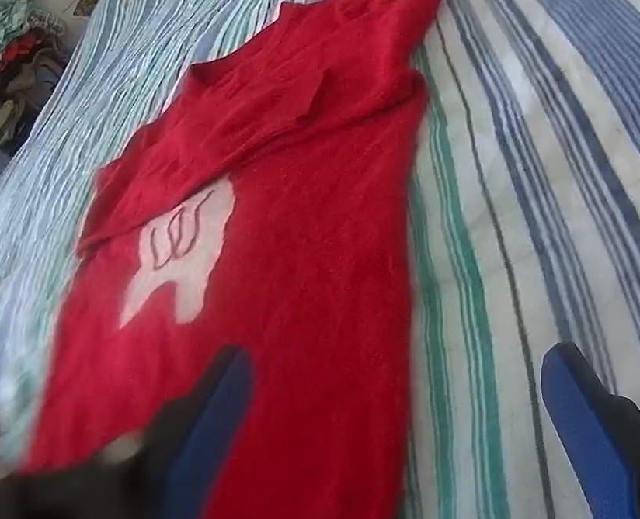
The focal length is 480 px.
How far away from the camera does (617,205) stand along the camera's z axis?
168 mm

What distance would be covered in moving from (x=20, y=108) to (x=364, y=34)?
2.239 m

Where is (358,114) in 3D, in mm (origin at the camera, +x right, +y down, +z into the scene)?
(23, -90, 290)

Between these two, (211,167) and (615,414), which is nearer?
(615,414)

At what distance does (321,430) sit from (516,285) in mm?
100

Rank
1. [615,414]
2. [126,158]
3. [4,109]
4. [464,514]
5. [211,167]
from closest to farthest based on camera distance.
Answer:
[615,414]
[464,514]
[211,167]
[126,158]
[4,109]

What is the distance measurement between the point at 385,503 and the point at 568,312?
0.326 ft

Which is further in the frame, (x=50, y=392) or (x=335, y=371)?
(x=50, y=392)

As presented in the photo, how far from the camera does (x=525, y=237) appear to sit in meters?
0.188

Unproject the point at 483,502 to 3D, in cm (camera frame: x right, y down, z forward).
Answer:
(5.3, 8.5, 14.3)

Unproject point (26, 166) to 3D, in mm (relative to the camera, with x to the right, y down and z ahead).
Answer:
(-764, -219, 1051)

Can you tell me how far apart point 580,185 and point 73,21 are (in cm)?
246.8

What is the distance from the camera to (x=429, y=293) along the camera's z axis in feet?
0.668

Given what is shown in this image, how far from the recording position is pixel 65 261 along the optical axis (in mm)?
497

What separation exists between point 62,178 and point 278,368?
637 mm

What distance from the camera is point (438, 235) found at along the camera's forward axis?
0.216m

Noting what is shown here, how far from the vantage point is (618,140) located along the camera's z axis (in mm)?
180

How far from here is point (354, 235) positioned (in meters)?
0.241

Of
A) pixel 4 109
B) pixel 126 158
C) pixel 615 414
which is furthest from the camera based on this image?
pixel 4 109

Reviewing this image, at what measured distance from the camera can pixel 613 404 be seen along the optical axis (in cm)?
7.7

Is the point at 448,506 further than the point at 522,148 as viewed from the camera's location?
No

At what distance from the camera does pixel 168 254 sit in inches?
13.53

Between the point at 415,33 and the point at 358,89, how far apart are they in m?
0.063
